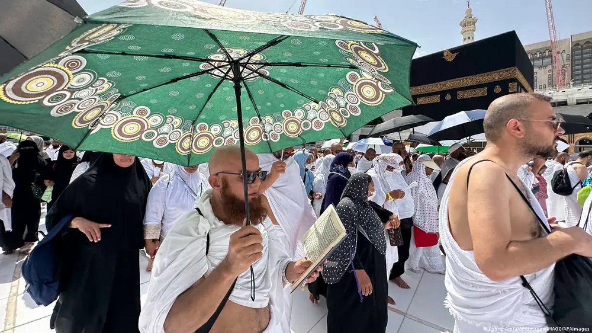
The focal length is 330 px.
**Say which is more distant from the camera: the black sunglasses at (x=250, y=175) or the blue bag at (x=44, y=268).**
the blue bag

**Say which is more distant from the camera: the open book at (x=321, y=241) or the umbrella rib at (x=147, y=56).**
the open book

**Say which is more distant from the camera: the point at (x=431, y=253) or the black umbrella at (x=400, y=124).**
the black umbrella at (x=400, y=124)

